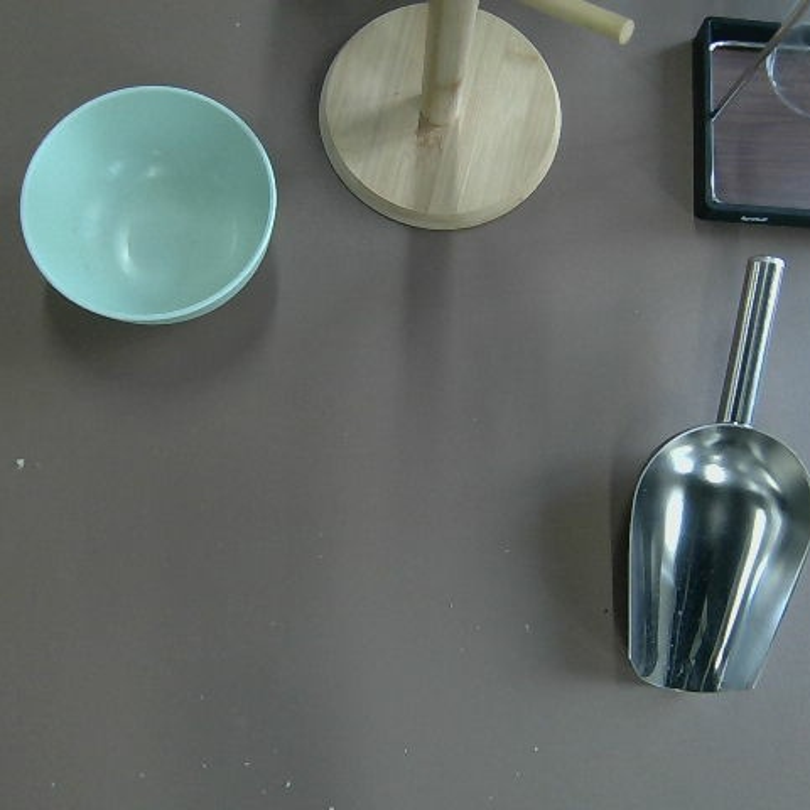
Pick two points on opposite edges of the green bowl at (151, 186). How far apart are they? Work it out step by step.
True size ~ 13.4 cm
Edge pixels: (22, 186), (273, 222)
Apparent size = sqrt((273 - 22)**2 + (222 - 186)**2) = 254 px
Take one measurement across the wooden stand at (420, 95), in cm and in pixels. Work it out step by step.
True size ~ 14.7 cm
Edge pixels: (358, 33), (522, 197)
Apparent size = sqrt((522 - 358)**2 + (197 - 33)**2) = 232 px
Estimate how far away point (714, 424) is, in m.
0.414
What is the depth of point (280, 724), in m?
0.420
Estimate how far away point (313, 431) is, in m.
0.451
